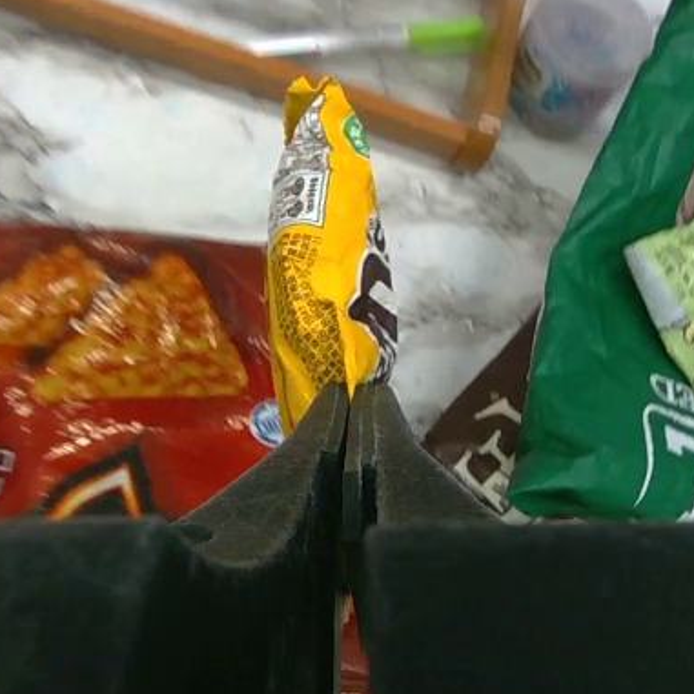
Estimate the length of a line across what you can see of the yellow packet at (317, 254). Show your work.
Physical size ≈ 2.9 cm
Endpoints: (267, 258), (385, 249)
Apparent size = sqrt((385 - 267)^2 + (258 - 249)^2) = 118 px
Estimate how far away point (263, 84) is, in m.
0.321
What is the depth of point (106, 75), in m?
0.318
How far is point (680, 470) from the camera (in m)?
0.241
